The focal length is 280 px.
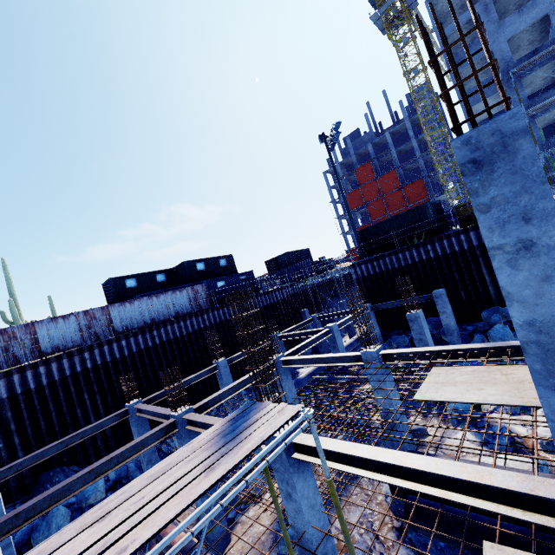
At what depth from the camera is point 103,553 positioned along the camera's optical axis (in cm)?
256

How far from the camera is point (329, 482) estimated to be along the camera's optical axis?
4.05 metres

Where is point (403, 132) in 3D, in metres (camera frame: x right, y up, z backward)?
(26.43, 30.42, -58.12)

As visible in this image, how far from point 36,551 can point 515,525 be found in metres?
7.96

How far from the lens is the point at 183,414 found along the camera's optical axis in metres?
9.46

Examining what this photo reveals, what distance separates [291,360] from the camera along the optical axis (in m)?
12.7

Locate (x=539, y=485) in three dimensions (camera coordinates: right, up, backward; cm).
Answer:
(313, -248, -331)

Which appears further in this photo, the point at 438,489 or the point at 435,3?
the point at 435,3

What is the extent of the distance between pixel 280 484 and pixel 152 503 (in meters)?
4.07

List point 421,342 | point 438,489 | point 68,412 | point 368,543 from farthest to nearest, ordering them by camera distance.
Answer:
1. point 68,412
2. point 421,342
3. point 368,543
4. point 438,489

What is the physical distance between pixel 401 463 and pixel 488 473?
1.13 meters

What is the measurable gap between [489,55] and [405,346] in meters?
19.3

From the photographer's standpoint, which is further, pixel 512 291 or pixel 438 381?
pixel 438 381

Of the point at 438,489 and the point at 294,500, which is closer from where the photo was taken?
the point at 438,489

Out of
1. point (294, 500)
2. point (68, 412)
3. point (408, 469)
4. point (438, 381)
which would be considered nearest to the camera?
point (408, 469)

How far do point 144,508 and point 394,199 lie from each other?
6130cm

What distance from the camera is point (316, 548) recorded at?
5391 mm

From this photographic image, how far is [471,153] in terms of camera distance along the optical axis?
296 cm

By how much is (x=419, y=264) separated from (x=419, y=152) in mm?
44293

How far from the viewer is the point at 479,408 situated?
11.2 m

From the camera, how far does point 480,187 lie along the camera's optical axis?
2.95m

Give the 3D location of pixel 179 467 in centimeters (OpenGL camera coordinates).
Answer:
(-126, -245, -358)

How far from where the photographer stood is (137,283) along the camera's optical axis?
85.3 ft
